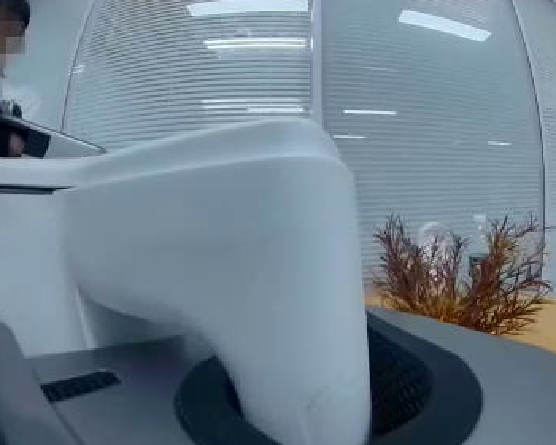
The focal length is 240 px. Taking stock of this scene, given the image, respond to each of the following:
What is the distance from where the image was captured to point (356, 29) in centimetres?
67.9

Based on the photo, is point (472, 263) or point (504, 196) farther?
point (504, 196)

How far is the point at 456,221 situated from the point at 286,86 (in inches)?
31.76

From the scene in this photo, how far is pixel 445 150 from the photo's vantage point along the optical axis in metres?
0.711

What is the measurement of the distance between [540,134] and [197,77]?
149.9 cm

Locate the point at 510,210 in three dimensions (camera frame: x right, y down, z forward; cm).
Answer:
(95.3, -1.1, 71.0)

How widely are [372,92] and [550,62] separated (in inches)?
43.81

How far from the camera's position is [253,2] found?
70.1cm

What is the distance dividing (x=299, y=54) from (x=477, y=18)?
2.852 feet

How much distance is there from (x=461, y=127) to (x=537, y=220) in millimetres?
601

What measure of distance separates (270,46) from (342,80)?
288 millimetres

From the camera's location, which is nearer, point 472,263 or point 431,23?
point 472,263

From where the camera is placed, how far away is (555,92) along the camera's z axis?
22.70 inches

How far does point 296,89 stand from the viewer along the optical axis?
74.5 cm

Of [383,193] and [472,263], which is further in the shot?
[383,193]

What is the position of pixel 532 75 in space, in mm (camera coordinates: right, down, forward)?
(1173, -664, 585)

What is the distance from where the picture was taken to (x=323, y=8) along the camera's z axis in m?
0.679

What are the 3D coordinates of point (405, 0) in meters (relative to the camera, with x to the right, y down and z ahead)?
(0.477, -0.900, 0.627)

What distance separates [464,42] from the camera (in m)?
0.621

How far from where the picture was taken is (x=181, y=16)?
0.733m

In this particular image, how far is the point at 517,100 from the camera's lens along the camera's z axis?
0.627m
